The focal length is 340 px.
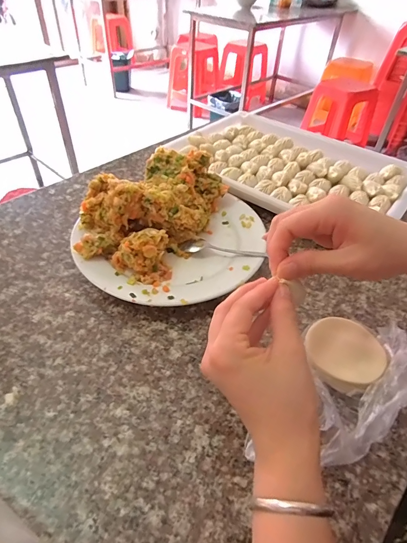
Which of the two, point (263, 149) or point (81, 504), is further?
point (263, 149)

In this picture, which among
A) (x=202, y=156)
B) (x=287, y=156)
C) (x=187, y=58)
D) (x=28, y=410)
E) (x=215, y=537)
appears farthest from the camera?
(x=187, y=58)

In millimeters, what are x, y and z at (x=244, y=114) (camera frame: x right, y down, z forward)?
(83, -323, 701)

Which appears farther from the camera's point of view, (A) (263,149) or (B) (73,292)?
(A) (263,149)

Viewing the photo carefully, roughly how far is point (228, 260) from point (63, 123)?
126.4 centimetres

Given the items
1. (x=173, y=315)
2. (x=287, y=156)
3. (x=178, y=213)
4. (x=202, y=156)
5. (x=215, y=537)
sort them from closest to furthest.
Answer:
(x=215, y=537) < (x=173, y=315) < (x=178, y=213) < (x=202, y=156) < (x=287, y=156)

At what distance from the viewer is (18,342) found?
34.4cm

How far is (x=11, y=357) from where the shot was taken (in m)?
0.33

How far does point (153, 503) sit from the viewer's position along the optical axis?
0.823 feet

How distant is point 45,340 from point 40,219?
8.67 inches

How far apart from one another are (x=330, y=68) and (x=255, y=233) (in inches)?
96.19

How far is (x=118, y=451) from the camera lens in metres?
0.28

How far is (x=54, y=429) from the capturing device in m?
0.29

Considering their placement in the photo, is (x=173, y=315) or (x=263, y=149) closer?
(x=173, y=315)

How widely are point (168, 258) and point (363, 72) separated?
211.3 centimetres

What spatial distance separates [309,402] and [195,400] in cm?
12.4

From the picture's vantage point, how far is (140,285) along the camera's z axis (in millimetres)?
383

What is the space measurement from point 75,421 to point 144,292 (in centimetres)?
14.2

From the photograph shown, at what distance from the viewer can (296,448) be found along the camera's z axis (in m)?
0.21

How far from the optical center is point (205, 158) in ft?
1.56

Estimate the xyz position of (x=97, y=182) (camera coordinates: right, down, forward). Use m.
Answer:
(-0.136, -0.114, 0.433)

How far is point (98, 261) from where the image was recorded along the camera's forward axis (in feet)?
1.32

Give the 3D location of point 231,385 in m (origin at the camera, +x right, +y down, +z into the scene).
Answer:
(0.018, 0.076, 0.225)
